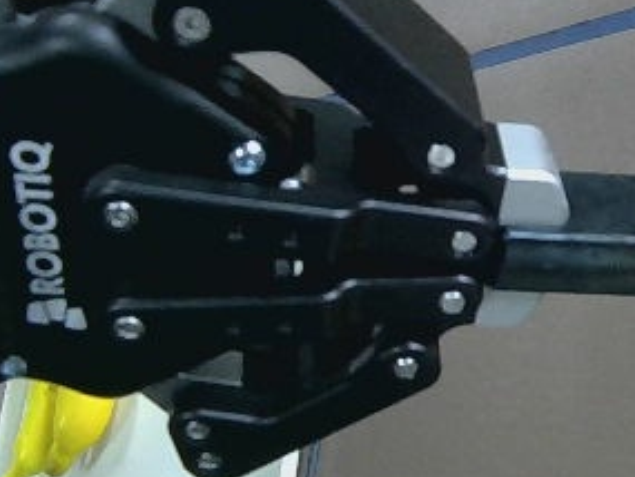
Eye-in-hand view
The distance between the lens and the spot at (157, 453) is 667 millimeters.
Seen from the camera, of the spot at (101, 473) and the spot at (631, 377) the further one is the spot at (101, 473).
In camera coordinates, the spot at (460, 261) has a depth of 179 millimeters.
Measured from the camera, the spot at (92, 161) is 169 millimeters away.
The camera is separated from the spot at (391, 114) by 166 millimeters.
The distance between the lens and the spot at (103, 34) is 158 millimeters.
